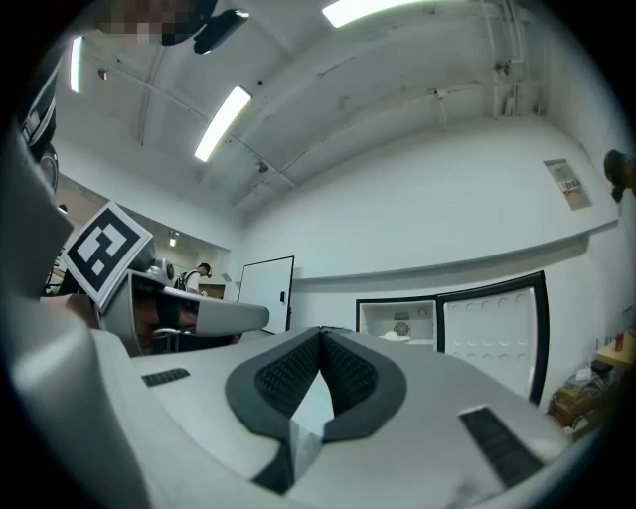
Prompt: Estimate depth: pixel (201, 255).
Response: 13.5 feet

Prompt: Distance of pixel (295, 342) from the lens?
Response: 0.3 feet

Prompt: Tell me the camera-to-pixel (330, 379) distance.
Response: 0.3 feet

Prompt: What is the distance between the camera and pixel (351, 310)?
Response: 4.6 feet

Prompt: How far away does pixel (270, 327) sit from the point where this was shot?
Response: 5.3 feet

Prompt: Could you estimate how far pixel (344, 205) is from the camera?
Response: 5.5 feet

